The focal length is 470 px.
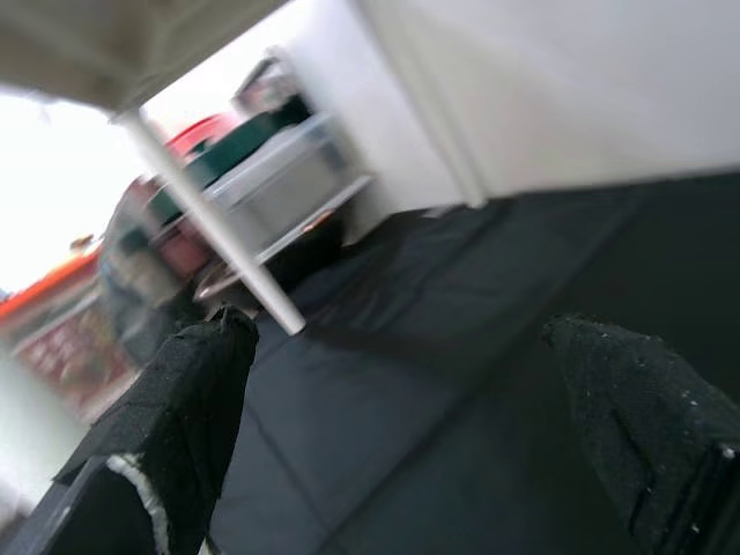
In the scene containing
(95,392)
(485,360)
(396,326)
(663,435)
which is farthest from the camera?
(95,392)

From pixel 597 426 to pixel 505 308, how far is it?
350 mm

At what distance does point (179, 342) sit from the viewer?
80 millimetres

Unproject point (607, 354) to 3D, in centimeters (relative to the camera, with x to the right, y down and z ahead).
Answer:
(4.1, 1.4, 8.2)

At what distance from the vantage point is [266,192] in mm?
804

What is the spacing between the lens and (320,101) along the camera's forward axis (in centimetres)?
88.0

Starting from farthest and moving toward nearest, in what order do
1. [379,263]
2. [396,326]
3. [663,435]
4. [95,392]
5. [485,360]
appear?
[95,392], [379,263], [396,326], [485,360], [663,435]

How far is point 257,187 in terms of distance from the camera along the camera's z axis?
79.8 cm

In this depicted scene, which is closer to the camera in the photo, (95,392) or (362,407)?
(362,407)

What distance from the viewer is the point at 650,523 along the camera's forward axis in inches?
2.78

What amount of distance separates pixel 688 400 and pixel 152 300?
44.73 inches

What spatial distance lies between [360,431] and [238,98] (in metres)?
0.95

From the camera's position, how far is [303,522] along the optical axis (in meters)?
0.34

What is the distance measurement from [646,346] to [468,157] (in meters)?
0.67

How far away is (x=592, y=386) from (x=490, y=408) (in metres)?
0.25

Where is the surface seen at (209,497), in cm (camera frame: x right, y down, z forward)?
(-2.6, 3.6, 7.4)

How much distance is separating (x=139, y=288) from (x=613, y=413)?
112.4cm

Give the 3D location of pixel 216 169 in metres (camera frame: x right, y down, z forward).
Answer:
(-0.279, -0.189, 0.834)

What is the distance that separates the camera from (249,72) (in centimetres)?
99.3

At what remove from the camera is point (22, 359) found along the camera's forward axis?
3.183 ft

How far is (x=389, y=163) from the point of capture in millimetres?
862

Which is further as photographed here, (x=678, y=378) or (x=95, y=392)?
(x=95, y=392)

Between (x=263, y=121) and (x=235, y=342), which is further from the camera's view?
(x=263, y=121)
